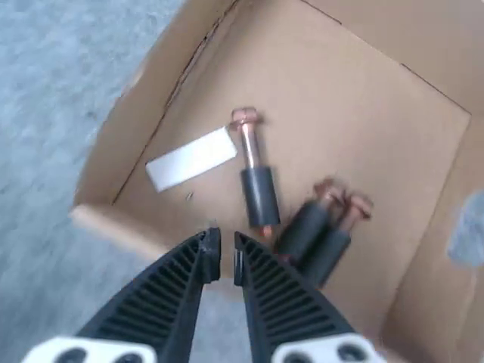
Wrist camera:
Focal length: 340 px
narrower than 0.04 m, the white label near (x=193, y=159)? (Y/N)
Y

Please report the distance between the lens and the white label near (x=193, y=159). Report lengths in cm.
19.9 cm

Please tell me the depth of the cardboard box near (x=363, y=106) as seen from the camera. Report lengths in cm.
22.8 cm

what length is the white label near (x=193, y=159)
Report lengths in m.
0.051 m

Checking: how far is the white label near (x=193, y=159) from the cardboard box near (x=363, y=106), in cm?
11.9 cm

